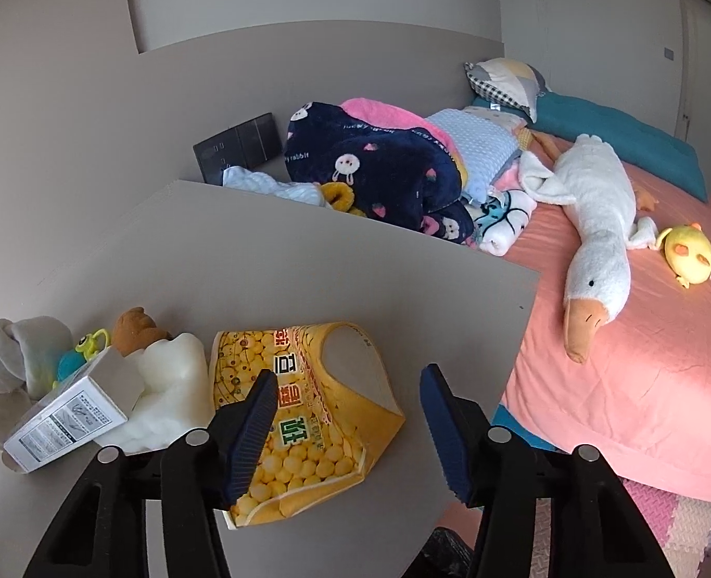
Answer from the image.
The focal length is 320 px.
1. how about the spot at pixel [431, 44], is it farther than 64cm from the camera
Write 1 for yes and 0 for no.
1
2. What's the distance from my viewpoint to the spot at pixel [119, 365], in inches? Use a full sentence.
From the viewpoint of this photo, the spot at pixel [119, 365] is 4.4in away.
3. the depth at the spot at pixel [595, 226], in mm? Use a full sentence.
The spot at pixel [595, 226] lies at roughly 550mm from the camera.
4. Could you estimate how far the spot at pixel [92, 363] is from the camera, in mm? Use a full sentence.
Measured from the camera, the spot at pixel [92, 363] is 102mm away.
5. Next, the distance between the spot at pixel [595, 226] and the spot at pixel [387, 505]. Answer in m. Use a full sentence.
Measured point to point, the spot at pixel [595, 226] and the spot at pixel [387, 505] are 0.715m apart.
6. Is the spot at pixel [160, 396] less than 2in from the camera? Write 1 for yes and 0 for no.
0
